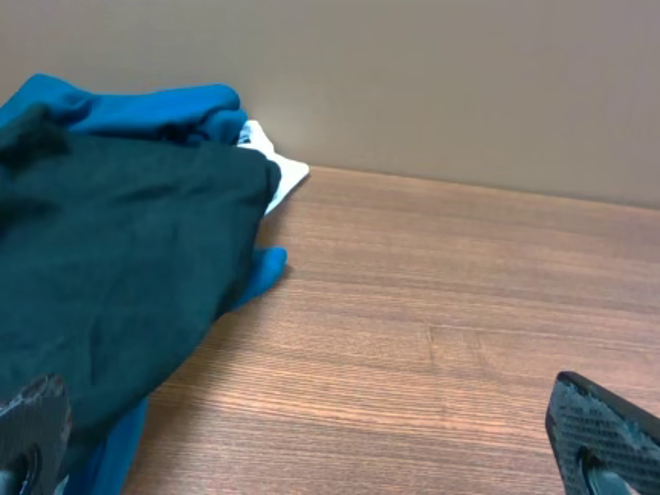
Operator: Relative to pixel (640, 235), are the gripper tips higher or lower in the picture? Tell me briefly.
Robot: In the picture, the gripper tips appear lower than pixel (640, 235).
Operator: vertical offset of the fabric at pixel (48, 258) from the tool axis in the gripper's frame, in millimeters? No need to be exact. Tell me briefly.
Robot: Go 92 mm down.
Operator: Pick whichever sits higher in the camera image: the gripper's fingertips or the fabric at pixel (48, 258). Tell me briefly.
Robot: The fabric at pixel (48, 258) is higher in the camera image.
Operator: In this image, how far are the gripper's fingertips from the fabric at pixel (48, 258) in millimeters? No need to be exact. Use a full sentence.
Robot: Measured from the fingertips, the fabric at pixel (48, 258) is 284 mm away.
